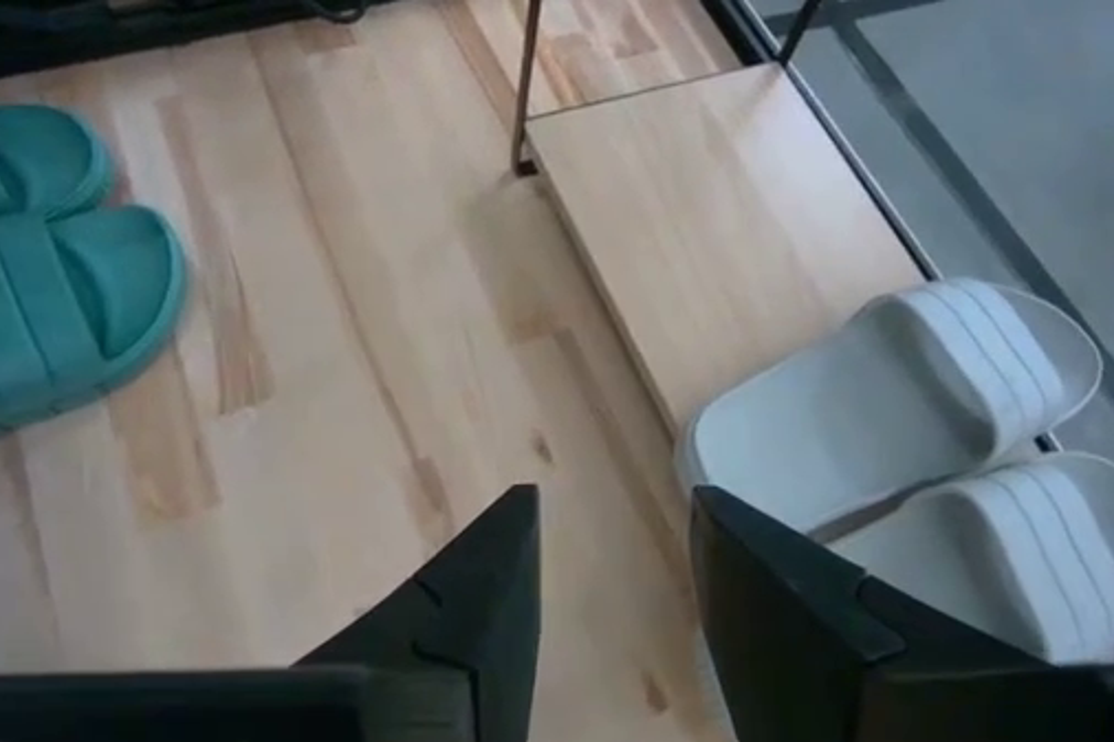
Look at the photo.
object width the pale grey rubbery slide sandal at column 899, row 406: 4 in
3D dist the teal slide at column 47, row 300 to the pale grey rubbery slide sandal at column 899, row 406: 17 in
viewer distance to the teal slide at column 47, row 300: 14 in
